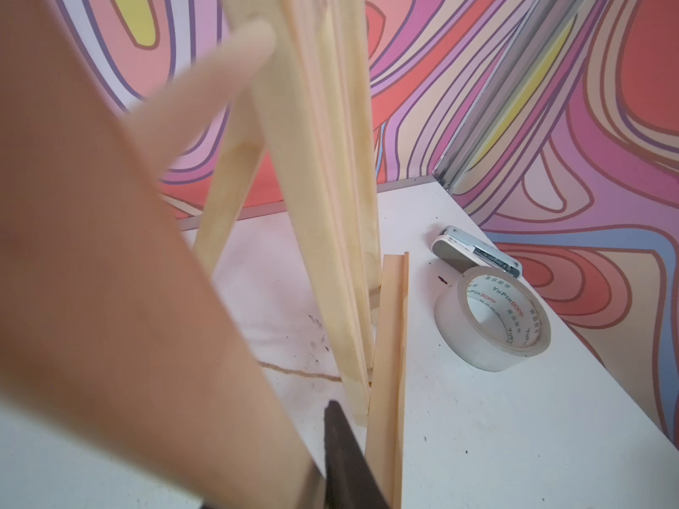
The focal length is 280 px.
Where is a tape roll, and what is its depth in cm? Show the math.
Location: (492, 319)
Endpoints: (459, 355), (527, 289)
Size in the image = √((527 - 459)² + (355 - 289)²) = 95 px
Physical size ≈ 10.7 cm
Distance from the camera = focal length × physical size / size in the image = 280 × 10.7 / 95 = 31.5 cm
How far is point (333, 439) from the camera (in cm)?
7.5
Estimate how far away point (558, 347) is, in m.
0.33
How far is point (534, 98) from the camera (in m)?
0.39
